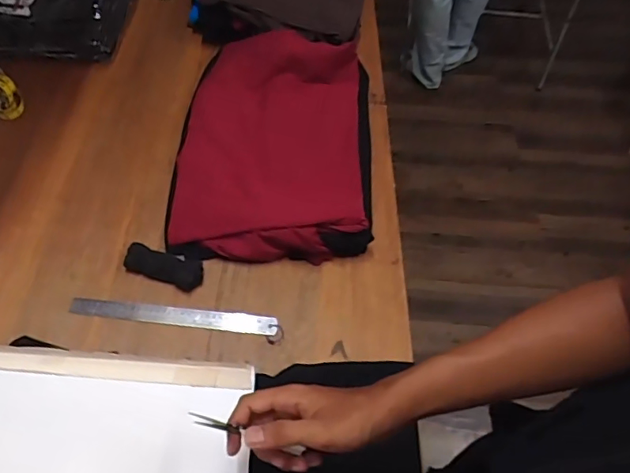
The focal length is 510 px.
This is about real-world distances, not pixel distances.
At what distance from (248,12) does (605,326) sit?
34.24 inches

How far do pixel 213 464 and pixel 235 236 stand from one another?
371 millimetres

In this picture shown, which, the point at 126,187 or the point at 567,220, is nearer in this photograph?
the point at 126,187

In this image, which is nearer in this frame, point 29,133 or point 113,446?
point 113,446

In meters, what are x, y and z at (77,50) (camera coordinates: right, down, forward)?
(-0.508, -0.399, 1.027)

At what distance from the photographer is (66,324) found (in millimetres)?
756

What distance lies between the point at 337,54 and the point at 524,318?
2.433 feet

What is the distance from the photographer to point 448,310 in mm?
1736

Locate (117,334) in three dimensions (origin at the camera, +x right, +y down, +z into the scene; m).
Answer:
(-0.303, 0.149, 0.757)

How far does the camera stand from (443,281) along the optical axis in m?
1.790

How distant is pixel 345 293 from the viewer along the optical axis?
831mm

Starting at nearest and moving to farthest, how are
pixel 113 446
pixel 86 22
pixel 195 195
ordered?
pixel 113 446 < pixel 195 195 < pixel 86 22

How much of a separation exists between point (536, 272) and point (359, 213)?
1258 millimetres

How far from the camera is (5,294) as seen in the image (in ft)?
2.545

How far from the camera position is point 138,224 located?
2.820ft

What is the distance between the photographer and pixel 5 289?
78.4 cm

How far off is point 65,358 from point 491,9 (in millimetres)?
2460

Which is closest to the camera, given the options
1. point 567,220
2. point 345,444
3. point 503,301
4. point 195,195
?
point 345,444

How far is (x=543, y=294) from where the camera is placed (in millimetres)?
1840

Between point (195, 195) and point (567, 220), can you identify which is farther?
point (567, 220)

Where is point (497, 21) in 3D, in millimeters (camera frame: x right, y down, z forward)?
(844, -1007, 2445)

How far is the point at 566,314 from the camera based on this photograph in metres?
0.479

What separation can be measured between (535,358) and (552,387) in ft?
0.114
